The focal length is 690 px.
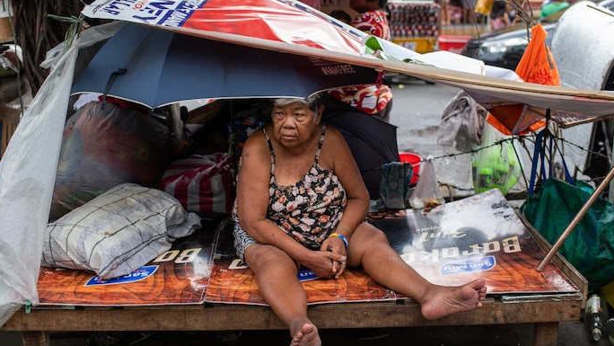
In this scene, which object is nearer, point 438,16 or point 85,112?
point 85,112

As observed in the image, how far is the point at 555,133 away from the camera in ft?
14.7

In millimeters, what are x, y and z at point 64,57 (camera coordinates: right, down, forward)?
(-1140, -539, 3202)

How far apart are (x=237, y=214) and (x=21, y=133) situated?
110cm

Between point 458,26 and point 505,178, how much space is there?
9.87 metres

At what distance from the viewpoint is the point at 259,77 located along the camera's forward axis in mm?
3238

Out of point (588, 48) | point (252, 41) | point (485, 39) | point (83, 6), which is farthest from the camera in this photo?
point (485, 39)

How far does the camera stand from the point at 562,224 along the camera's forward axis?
385cm

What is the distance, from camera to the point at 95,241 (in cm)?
325

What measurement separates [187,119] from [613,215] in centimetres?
280

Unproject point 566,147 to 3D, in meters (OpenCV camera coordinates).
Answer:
(2.13, -0.21, 5.71)

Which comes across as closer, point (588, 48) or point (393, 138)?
point (393, 138)

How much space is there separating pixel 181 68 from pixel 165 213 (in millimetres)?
841

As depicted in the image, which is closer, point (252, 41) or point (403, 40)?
point (252, 41)

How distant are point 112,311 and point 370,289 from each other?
116 centimetres

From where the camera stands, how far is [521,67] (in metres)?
4.34

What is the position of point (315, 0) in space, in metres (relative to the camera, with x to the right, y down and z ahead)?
(0.07, -1.40, 5.59)

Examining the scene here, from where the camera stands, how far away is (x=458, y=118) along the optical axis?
4.88 m

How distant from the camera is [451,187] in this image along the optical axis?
497cm

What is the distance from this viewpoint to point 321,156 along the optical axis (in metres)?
3.46

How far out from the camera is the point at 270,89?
317 cm

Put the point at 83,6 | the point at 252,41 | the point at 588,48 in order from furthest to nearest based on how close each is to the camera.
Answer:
the point at 588,48 → the point at 83,6 → the point at 252,41

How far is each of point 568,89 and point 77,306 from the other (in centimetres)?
231
